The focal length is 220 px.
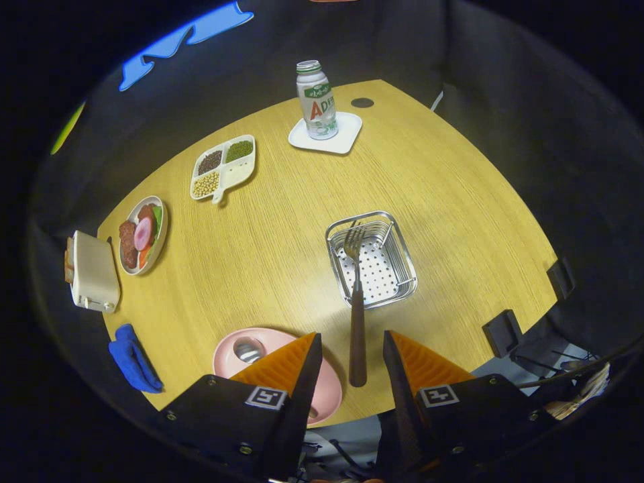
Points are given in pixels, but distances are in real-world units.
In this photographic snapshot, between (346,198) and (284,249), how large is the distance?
0.139 meters

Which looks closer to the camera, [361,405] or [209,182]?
[361,405]

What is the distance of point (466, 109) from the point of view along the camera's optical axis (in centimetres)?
49.1

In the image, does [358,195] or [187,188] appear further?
[187,188]

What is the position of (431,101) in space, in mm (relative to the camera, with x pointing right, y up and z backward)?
(405, 660, -604)

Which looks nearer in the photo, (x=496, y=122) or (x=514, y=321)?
(x=514, y=321)

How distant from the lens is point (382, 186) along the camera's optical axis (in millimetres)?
347

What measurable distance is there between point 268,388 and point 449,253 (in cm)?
31.1

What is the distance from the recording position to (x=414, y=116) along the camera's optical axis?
41.9 centimetres

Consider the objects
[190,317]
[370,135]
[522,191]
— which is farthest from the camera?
[522,191]

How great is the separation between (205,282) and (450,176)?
1.619 feet

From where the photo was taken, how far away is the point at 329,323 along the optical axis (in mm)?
279

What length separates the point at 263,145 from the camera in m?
0.430

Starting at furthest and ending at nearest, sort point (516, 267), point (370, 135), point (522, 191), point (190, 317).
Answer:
point (522, 191)
point (370, 135)
point (190, 317)
point (516, 267)

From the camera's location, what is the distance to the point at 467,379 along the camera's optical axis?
0.064m

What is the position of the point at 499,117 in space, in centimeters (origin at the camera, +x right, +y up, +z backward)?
(53.5, 47.0, -38.6)

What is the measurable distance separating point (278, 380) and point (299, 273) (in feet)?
0.753

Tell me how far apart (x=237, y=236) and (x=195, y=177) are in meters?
0.214

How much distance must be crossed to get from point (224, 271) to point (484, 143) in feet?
2.887

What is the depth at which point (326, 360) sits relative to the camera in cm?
24.7

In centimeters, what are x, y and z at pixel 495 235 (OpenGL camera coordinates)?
(29.1, 1.3, -27.9)

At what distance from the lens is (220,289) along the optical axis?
1.044ft

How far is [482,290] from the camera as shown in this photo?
253 mm
